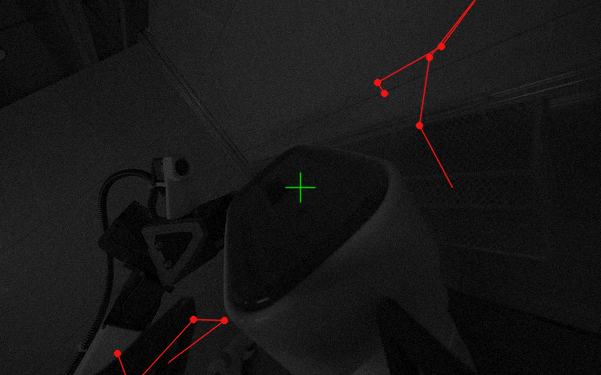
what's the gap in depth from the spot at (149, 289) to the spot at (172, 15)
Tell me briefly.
Around 0.255 m deeper.

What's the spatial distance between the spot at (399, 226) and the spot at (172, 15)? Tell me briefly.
The distance is about 0.700 m.

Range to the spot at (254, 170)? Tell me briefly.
I'd say 0.799 m.

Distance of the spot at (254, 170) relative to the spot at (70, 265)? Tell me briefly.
About 0.575 m, straight-line.

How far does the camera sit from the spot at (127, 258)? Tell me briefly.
Close to 0.268 m.

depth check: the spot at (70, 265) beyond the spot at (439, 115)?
yes

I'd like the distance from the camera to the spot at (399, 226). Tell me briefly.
The camera is 0.090 m from the spot at (399, 226).

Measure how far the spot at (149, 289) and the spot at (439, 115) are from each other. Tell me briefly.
About 0.441 m apart.

